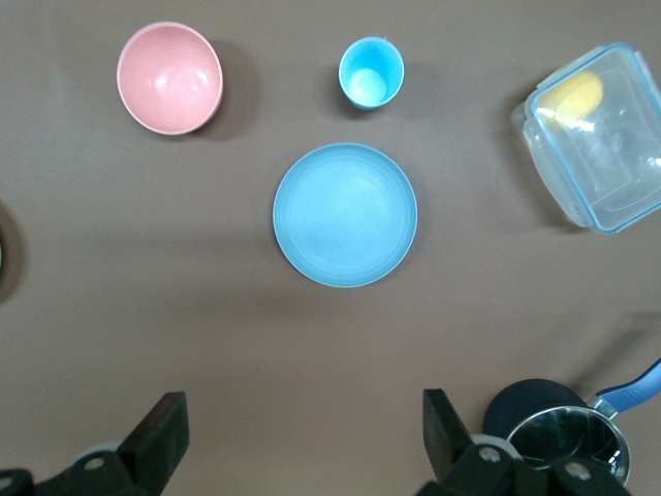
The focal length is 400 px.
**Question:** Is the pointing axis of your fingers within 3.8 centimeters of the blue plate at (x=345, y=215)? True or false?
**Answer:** false

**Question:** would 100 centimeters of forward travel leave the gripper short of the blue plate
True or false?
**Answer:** false

